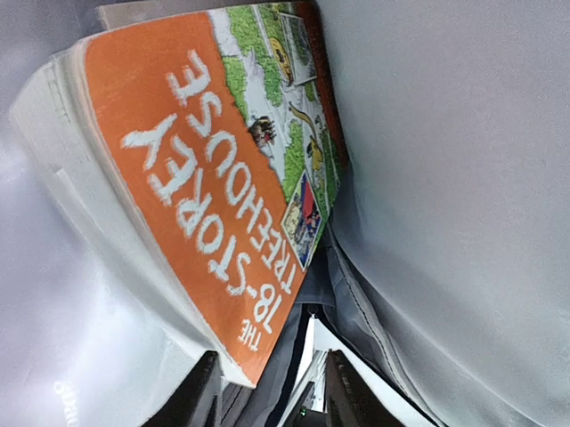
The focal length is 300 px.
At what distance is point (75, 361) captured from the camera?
126mm

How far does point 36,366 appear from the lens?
0.10m

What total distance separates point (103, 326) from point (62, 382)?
0.04 metres

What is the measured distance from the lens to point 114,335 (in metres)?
0.15

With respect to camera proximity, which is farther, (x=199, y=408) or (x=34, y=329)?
(x=34, y=329)

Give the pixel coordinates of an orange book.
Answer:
[197, 178]

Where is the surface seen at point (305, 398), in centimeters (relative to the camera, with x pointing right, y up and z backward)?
(5.3, -35.6, -49.0)

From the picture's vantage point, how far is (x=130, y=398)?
6.28 inches

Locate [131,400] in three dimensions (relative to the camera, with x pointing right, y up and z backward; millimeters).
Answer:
(-99, -130, -160)

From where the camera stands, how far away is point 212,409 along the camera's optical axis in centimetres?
7.7

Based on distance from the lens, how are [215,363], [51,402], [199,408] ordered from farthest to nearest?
1. [51,402]
2. [215,363]
3. [199,408]

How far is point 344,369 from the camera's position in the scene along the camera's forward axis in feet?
0.25

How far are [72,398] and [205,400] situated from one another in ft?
0.40

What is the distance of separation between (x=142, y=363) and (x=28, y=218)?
0.403ft

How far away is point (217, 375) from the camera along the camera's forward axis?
0.272 ft

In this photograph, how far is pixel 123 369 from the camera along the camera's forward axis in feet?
0.52

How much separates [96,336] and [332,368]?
136 millimetres

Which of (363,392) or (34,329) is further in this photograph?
(34,329)
